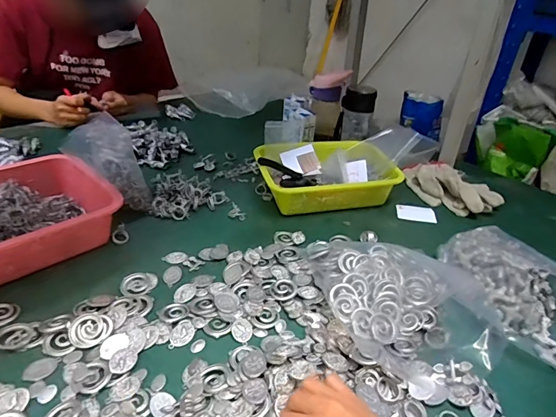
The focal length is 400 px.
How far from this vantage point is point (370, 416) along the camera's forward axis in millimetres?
339

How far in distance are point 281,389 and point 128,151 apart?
0.65m

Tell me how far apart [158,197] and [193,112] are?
1.546ft

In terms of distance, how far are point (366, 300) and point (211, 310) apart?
0.670 feet

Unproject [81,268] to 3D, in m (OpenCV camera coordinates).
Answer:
(-0.284, 0.088, 0.606)

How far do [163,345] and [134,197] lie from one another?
1.023 feet

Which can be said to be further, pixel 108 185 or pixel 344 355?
pixel 108 185

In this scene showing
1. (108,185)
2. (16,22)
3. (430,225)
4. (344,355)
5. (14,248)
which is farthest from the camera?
(16,22)

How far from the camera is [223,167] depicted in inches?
34.84

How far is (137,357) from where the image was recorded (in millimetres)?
467

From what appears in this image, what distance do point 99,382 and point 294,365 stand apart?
0.21 meters

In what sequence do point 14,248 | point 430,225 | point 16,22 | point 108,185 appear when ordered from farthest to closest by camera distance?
point 16,22
point 430,225
point 108,185
point 14,248

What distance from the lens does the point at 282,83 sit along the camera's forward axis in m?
1.29

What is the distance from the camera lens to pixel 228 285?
0.57 m

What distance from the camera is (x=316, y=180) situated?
77.3cm

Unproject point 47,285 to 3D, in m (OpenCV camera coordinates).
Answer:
(-0.316, 0.106, 0.576)

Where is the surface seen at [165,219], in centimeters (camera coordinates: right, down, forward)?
(-19.5, 2.0, 71.7)

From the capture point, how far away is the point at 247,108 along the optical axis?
3.610 ft

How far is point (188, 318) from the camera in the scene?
52.0 centimetres

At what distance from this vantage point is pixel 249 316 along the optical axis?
52.1 cm

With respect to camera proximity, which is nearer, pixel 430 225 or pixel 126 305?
pixel 126 305

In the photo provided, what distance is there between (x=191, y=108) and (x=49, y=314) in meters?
0.77

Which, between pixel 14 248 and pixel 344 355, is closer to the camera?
pixel 344 355
